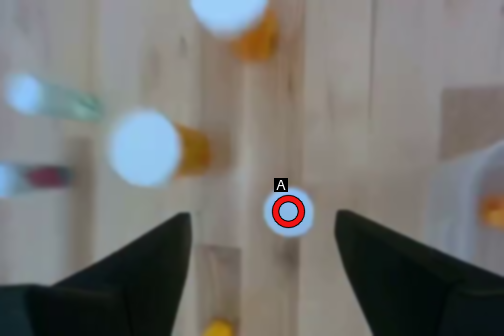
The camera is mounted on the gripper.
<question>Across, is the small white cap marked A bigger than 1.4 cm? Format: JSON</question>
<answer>{"value": true}</answer>
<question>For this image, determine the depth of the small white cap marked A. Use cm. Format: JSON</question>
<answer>{"value_cm": 16.2}</answer>
